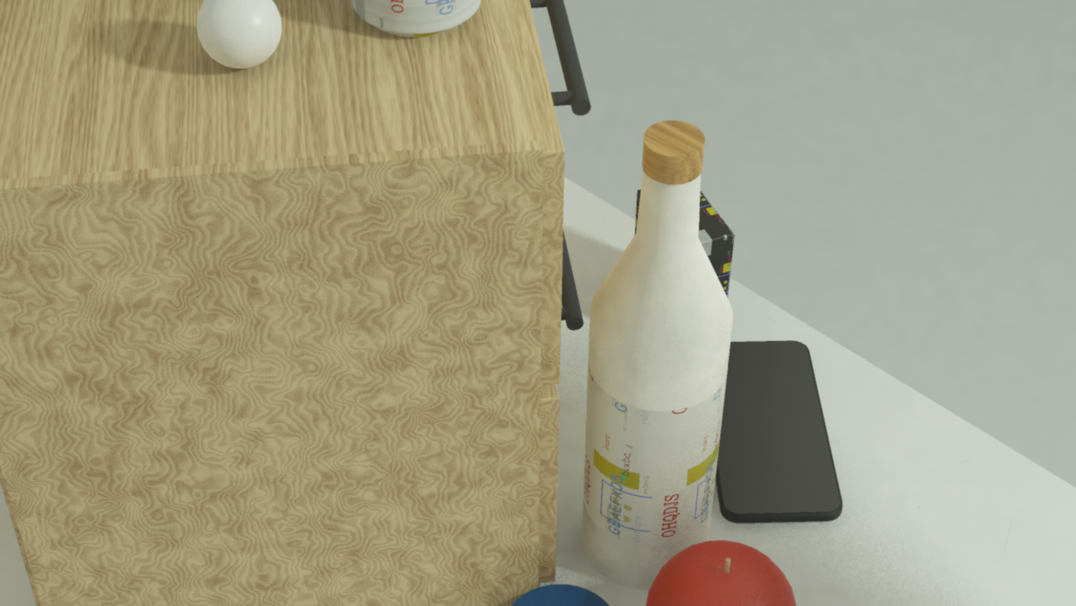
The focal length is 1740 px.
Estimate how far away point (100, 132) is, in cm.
79.8
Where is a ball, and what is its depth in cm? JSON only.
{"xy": [239, 31], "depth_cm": 81.0}
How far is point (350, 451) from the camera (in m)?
0.906
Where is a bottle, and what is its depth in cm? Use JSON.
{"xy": [655, 376], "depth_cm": 90.6}
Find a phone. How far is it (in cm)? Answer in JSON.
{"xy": [775, 438], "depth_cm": 110.3}
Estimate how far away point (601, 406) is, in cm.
94.3
